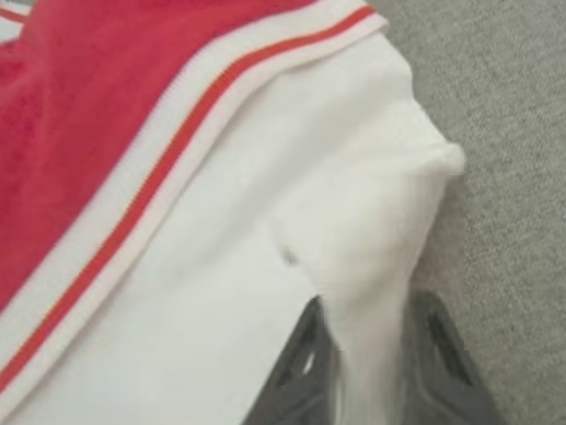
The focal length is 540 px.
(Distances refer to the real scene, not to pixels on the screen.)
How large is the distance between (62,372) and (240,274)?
43mm

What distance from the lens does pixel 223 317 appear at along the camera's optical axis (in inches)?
4.66

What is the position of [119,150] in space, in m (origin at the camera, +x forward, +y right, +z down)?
(0.139, -0.037, -0.014)

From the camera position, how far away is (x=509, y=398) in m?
0.10

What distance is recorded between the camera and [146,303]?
0.416 ft

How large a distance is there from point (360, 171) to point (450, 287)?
3.5cm

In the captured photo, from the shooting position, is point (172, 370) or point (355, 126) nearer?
point (172, 370)

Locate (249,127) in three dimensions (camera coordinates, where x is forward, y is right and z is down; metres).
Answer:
(0.137, -0.007, -0.020)

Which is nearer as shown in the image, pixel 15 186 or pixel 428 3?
pixel 15 186

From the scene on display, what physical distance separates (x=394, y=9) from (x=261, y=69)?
57mm

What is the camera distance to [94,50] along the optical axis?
0.476 ft

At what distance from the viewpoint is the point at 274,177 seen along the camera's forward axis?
0.13 meters

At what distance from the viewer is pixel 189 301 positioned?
124 millimetres

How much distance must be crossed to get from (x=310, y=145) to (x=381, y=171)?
0.063 feet

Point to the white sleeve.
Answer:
(351, 222)

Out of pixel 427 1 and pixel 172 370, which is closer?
pixel 172 370

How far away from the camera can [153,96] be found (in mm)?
140

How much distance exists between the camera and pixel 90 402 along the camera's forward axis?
0.385ft
